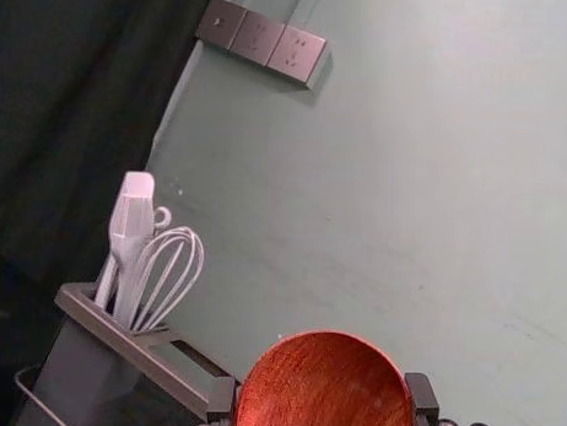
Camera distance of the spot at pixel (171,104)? Around 101.2 centimetres.
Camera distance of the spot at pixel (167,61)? Around 96.5 centimetres.
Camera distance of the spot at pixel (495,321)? Around 80.0 centimetres.
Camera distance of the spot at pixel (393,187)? Around 86.8 centimetres.
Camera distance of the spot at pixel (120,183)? Around 98.1 centimetres.
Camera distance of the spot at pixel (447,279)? Around 82.8 centimetres.
